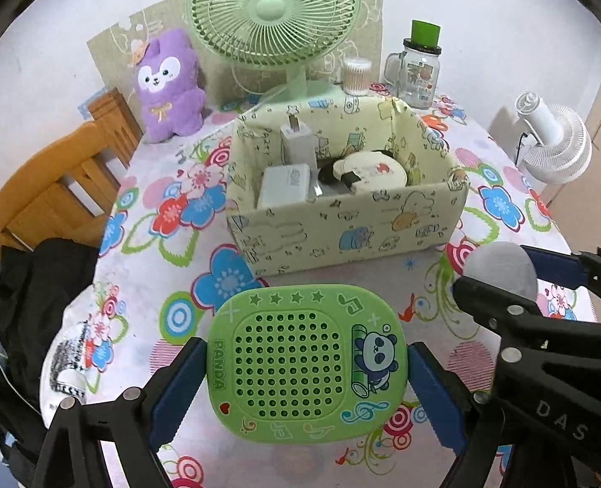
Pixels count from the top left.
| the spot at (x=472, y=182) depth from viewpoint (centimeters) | 30.7 |
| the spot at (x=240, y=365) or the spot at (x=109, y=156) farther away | spot at (x=109, y=156) |
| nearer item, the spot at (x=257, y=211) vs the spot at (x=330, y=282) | spot at (x=257, y=211) |
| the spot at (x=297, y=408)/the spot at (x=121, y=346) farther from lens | spot at (x=121, y=346) |
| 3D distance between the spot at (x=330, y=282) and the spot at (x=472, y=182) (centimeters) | 26.5 |
